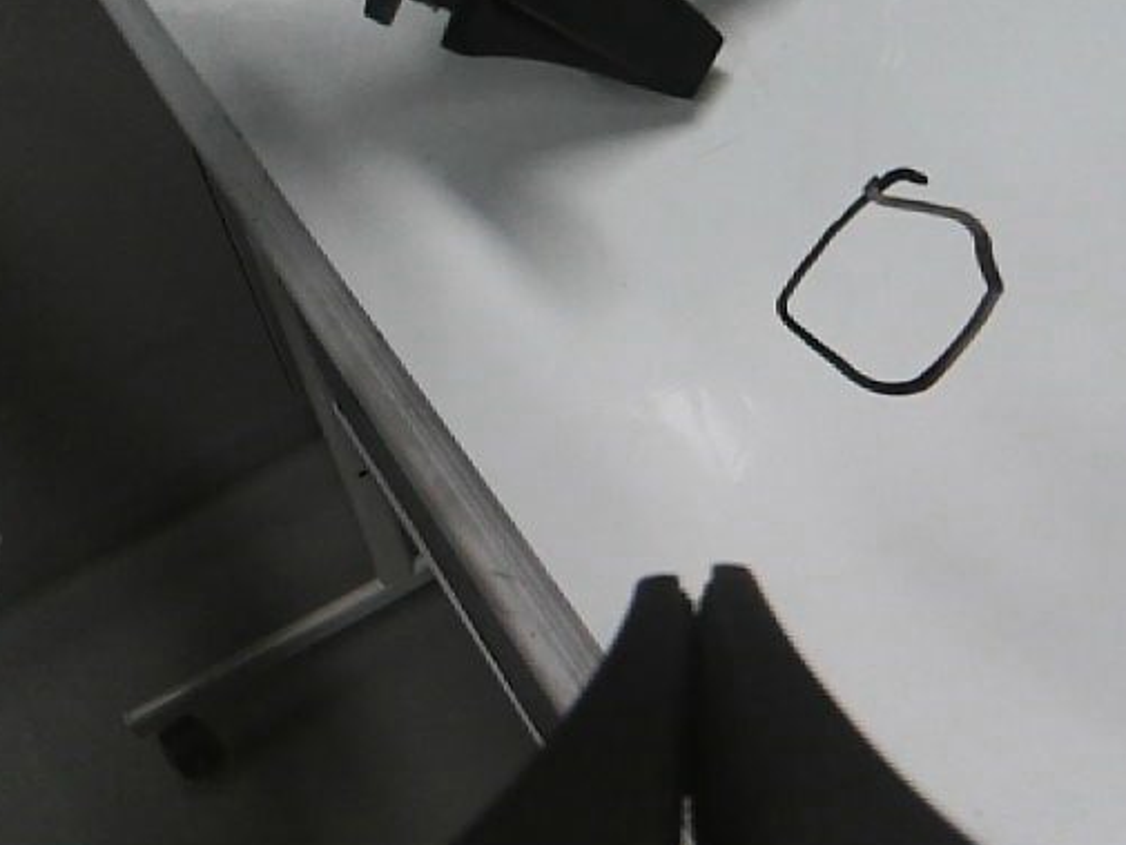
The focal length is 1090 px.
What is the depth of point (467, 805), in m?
1.162
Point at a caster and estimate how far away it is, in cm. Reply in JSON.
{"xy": [186, 736], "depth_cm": 119.2}
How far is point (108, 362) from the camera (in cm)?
119.7
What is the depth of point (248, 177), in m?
0.438
